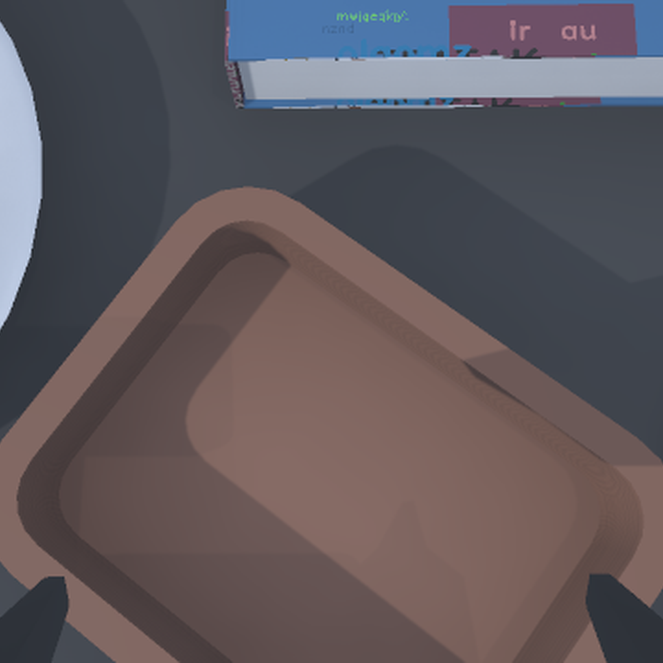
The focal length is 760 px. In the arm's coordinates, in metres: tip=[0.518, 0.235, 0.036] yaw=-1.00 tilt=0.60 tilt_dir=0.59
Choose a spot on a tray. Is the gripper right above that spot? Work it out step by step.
Tray: at (317, 466)
Spot straight below the gripper: (326, 540)
Gap right in the image ≈ -0.001 m
Gap up in the image ≈ 0.016 m
Image right, in the arm's axes = (cos(yaw), sin(yaw)) = (cos(-1.00), sin(-1.00)) = (0.540, -0.841)
Image up, in the arm's axes = (-sin(yaw), cos(yaw)) = (0.841, 0.540)
Move = gap right · image right + gap up · image up = -0.001 · (0.540, -0.841) + 0.016 · (0.841, 0.540) = (0.013, 0.009) m
Target = tip + move = (0.518, 0.235) + (0.013, 0.009) = (0.531, 0.244) m
Length of the move = √(0.013² + 0.009²) = 0.016 m
Lined up (within 0.02 m)? 0.016 < 0.02, so yes
